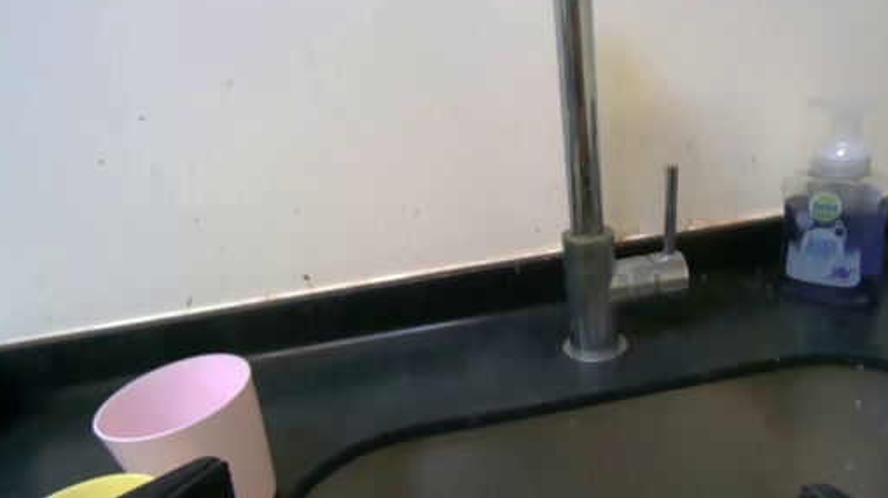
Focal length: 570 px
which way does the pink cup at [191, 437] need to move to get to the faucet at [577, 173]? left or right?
Right

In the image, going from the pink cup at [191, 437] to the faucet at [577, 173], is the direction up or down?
Up

